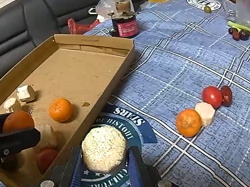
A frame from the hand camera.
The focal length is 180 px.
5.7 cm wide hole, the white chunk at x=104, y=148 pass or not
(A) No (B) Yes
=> (B) Yes
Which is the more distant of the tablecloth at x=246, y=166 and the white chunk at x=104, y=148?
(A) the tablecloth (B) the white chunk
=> (A) the tablecloth
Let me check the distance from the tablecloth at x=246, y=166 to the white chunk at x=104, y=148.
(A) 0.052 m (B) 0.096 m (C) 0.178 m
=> (C) 0.178 m
